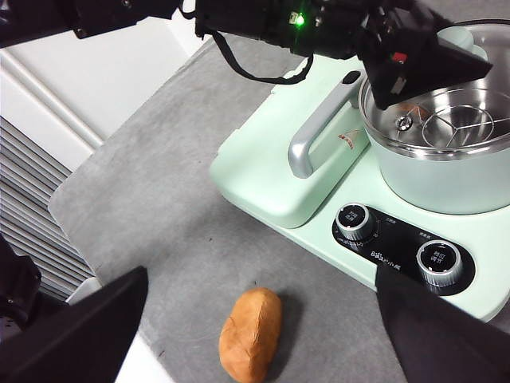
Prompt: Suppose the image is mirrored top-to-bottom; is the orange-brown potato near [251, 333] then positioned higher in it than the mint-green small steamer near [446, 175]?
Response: yes

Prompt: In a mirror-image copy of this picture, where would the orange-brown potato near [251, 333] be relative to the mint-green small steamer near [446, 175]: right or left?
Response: right

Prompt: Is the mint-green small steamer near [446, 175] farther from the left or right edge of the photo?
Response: left

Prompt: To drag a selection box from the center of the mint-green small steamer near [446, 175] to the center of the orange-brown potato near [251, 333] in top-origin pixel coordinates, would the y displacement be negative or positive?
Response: positive

